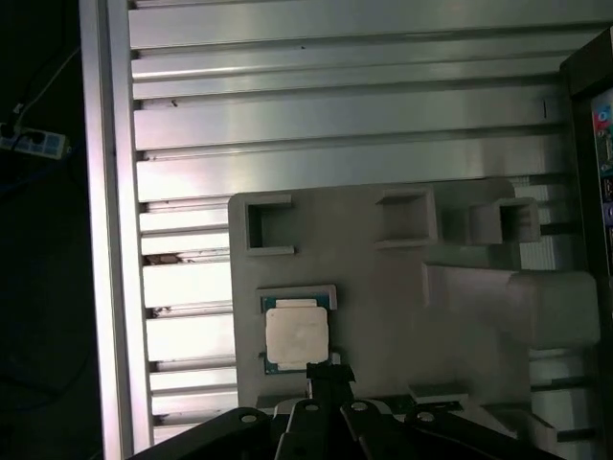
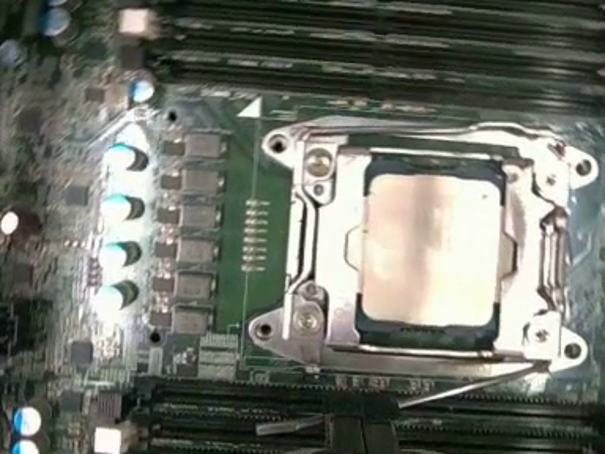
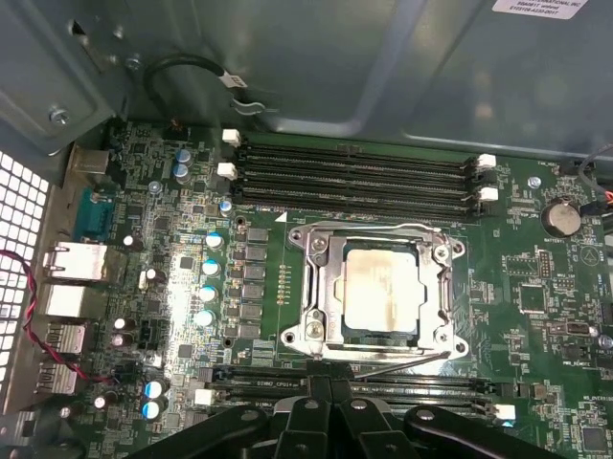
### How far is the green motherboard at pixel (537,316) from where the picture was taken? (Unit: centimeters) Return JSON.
{"answer_cm": 21.9}

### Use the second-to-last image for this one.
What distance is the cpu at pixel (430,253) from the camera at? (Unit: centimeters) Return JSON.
{"answer_cm": 18.4}

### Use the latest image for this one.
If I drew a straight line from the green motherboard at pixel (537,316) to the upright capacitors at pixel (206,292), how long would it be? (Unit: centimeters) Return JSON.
{"answer_cm": 18.9}

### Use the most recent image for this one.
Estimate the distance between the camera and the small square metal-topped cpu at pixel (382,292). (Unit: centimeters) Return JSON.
{"answer_cm": 20.6}

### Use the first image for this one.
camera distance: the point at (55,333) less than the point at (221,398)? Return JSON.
{"answer": false}

